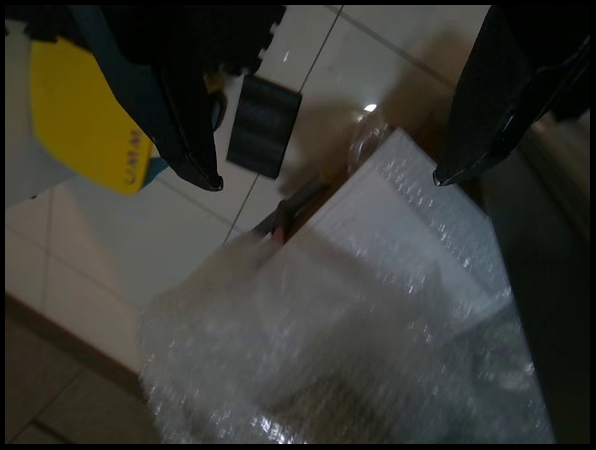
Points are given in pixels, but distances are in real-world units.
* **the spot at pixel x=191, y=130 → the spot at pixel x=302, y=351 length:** 35cm
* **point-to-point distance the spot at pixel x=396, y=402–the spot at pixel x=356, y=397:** 4cm
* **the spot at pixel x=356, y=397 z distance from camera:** 36cm
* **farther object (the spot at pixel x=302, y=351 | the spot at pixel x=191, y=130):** the spot at pixel x=302, y=351
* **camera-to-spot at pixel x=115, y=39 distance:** 6cm
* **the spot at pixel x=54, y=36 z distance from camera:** 50cm
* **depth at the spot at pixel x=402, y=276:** 42cm
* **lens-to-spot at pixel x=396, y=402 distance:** 36cm
